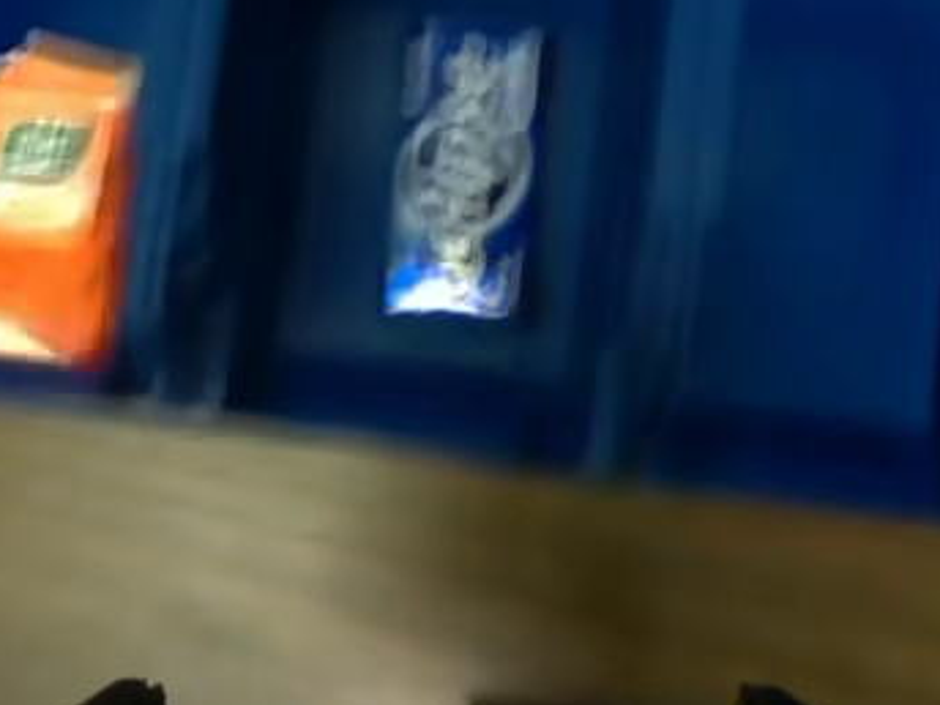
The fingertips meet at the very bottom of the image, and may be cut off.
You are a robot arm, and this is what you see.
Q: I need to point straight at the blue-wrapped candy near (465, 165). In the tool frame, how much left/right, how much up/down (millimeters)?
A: Left: 2 mm / up: 23 mm.
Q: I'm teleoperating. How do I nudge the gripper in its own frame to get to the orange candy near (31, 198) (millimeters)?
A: Left: 98 mm / up: 22 mm / forward: 123 mm.
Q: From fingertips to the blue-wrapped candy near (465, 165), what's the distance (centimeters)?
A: 15 cm.
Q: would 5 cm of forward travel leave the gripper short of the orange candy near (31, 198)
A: Yes.
